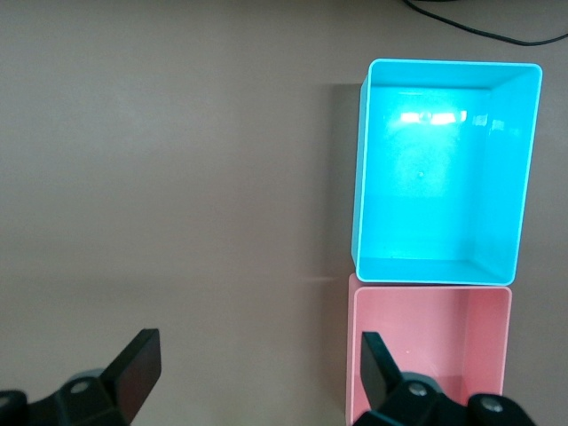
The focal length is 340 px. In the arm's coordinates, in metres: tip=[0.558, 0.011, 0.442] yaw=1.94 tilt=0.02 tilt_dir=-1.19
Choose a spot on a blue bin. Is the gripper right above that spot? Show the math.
Blue bin: at (359, 177)
Going straight down, the gripper lands at: (283, 219)
Gap right in the picture ~ 0.121 m
Gap up in the picture ~ 0.071 m
Picture right, in the arm's axes = (cos(yaw), sin(yaw)) = (cos(1.94), sin(1.94)) = (-0.361, 0.933)
Picture up, in the arm's axes = (-sin(yaw), cos(yaw)) = (-0.933, -0.361)
Move = gap right * picture right + gap up * picture up = 0.121 * (-0.361, 0.933) + 0.071 * (-0.933, -0.361) = (-0.110, 0.087) m
Target = tip + move = (0.558, 0.011) + (-0.110, 0.087) = (0.448, 0.098) m
Distance to move = sqrt((-0.110)**2 + 0.087**2) = 0.140 m
Lined up (within 0.02 m)? 0.140 >= 0.02, so no
